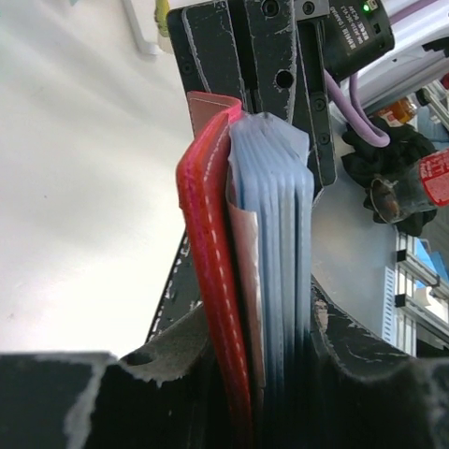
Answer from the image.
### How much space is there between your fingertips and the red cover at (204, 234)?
About 8.5 cm.

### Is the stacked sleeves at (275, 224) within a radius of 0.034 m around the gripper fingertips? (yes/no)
no

